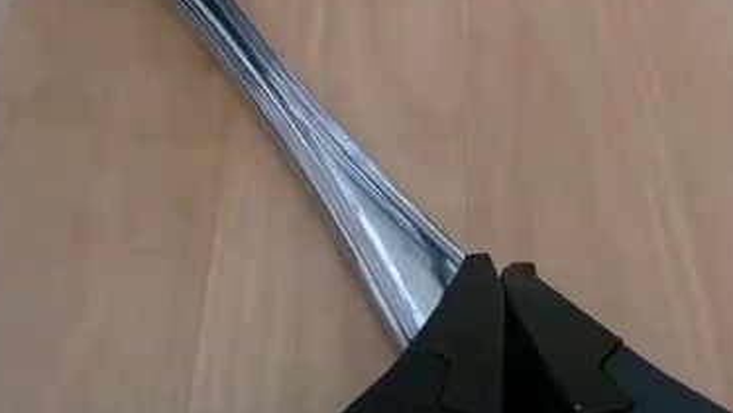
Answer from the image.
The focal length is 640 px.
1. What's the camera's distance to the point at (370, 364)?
12.9 cm.
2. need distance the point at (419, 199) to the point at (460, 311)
They're about 6.3 cm apart.
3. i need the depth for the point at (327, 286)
Roughly 13.7 cm from the viewpoint.
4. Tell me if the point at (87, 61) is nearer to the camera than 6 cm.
Nope
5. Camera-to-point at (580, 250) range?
Roughly 13.7 cm.
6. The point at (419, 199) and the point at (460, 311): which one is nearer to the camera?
The point at (460, 311), it seems.
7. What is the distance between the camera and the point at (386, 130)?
About 15.0 cm.
